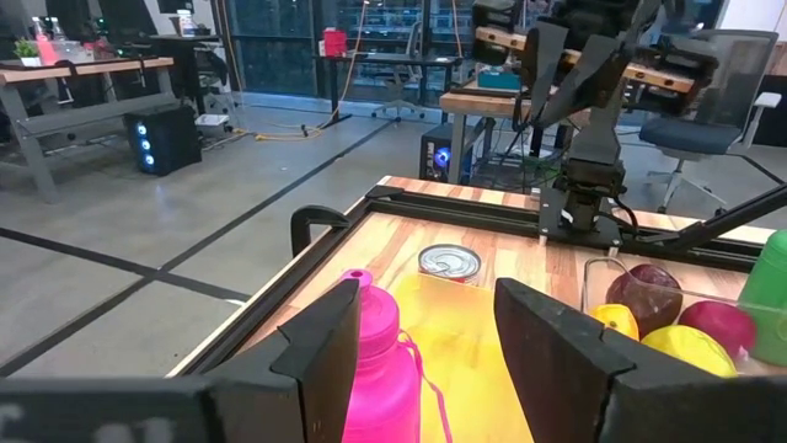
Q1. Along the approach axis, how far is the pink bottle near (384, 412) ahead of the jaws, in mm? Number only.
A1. 73

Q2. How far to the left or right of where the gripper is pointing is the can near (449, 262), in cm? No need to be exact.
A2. right by 6

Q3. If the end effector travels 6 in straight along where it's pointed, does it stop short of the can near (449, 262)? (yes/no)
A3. yes

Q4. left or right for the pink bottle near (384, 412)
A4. left

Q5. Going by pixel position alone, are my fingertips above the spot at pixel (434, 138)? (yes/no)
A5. no

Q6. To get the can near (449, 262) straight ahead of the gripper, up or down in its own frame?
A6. down

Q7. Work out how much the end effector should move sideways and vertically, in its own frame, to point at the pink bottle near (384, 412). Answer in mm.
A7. left by 17, down by 115

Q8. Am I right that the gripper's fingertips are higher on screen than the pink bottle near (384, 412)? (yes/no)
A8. yes

